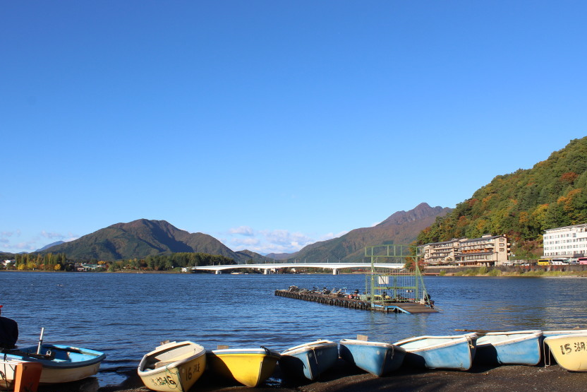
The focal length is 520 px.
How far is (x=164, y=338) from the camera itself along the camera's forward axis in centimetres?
2860

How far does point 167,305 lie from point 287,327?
2450 cm

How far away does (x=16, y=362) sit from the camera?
13.9 m

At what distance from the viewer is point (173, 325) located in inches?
1392

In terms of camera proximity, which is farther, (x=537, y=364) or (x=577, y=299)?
(x=577, y=299)

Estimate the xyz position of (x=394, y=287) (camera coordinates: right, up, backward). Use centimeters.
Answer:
(979, -885, -5036)

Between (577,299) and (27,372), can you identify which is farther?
(577,299)

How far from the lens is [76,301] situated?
6170 centimetres

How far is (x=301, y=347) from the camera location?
1643 centimetres

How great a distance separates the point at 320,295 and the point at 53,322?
4069 cm

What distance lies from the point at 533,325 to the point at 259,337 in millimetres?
17508

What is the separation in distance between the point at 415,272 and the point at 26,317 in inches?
1329

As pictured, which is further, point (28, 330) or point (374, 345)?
point (28, 330)

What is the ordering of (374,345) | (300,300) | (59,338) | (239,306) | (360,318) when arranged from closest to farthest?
1. (374,345)
2. (59,338)
3. (360,318)
4. (239,306)
5. (300,300)

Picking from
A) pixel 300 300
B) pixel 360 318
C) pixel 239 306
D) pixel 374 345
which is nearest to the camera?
pixel 374 345

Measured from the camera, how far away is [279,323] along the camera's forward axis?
39965 mm

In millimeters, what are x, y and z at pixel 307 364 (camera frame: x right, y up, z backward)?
(421, -5177, -15924)

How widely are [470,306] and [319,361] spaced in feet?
142

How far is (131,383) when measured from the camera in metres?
16.7

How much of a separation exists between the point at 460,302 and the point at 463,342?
47399mm

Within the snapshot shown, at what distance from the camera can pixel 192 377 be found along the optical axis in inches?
573

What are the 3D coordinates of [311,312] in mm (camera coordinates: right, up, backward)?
(1770, -11540, -51243)

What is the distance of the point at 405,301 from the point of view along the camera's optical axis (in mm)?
49185
